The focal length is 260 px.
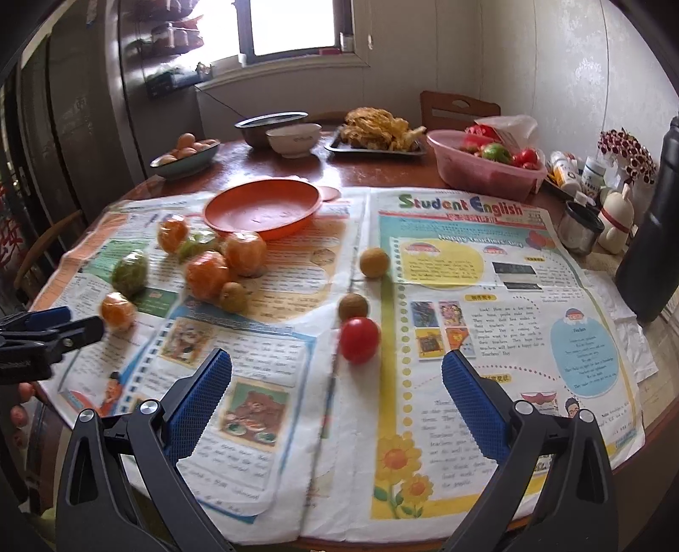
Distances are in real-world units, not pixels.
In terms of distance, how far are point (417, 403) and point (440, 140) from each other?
42.9cm

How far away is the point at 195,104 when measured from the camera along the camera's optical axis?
0.983 m

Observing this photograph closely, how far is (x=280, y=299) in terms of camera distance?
0.688 ft

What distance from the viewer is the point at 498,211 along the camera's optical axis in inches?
11.73

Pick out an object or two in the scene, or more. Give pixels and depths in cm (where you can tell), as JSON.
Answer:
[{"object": "black bottle", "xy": [650, 238]}, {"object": "red tomato", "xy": [359, 340], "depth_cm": 15.6}, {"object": "small brown fruit", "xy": [353, 307], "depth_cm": 17.9}]

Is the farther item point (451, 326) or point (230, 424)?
point (451, 326)

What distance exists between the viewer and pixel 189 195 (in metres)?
0.380

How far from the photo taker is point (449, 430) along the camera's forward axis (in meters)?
0.126

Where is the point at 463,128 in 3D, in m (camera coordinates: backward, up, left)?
(-0.984, 0.693, -0.585)

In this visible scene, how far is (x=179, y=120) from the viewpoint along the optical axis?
897mm

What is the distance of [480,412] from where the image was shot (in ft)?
0.232

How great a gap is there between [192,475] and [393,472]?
0.388 feet

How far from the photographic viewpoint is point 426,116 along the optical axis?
0.976 metres

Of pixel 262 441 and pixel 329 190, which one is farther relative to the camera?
pixel 329 190

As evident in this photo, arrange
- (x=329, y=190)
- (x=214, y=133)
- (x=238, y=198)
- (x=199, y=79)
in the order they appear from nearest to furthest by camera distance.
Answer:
(x=329, y=190) < (x=238, y=198) < (x=199, y=79) < (x=214, y=133)

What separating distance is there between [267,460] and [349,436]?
0.164 ft

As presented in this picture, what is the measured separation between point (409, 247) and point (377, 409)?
167mm

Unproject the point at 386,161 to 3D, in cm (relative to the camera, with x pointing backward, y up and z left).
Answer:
(-46.3, 22.0, -9.1)
